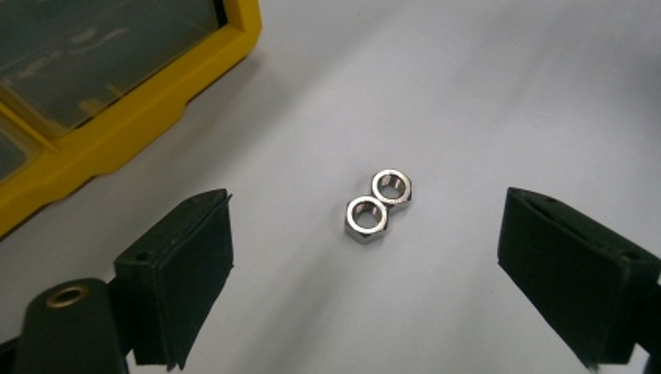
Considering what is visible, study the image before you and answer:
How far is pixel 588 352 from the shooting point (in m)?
0.068

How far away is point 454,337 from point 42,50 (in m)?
0.214

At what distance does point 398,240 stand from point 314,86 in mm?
114

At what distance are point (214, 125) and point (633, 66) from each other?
0.944ft

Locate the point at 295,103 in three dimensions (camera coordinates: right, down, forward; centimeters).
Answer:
(-2.2, -5.2, 21.2)

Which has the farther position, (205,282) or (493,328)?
(493,328)

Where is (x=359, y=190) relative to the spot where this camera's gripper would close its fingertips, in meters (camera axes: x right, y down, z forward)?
(0.005, -0.004, 0.071)

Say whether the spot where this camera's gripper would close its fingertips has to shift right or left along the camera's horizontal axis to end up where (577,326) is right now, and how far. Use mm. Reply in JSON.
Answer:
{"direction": "right", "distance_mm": 41}

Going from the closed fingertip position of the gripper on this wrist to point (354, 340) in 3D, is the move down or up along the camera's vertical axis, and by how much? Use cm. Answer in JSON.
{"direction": "down", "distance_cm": 6.1}

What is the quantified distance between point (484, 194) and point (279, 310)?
0.405 ft

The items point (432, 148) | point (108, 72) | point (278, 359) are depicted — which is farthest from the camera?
point (432, 148)

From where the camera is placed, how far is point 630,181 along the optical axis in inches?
7.48

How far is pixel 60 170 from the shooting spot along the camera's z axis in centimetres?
15.9

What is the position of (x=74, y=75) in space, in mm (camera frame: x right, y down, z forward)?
(-117, -51, 154)

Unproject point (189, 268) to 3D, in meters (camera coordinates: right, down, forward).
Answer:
(-0.031, 0.018, 0.073)

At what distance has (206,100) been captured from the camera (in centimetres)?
21.1

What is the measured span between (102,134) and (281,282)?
116mm

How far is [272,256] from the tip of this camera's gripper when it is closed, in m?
0.071

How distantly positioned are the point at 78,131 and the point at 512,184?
22.9 centimetres

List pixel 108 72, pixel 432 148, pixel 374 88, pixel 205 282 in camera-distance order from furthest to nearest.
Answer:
pixel 374 88, pixel 432 148, pixel 108 72, pixel 205 282

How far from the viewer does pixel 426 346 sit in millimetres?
147

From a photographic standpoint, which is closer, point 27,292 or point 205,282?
point 205,282

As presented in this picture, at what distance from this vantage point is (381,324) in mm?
151

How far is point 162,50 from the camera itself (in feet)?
0.600

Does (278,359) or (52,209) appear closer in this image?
(278,359)

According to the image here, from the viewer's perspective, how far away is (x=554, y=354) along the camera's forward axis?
14.7cm

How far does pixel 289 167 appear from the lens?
0.189 meters
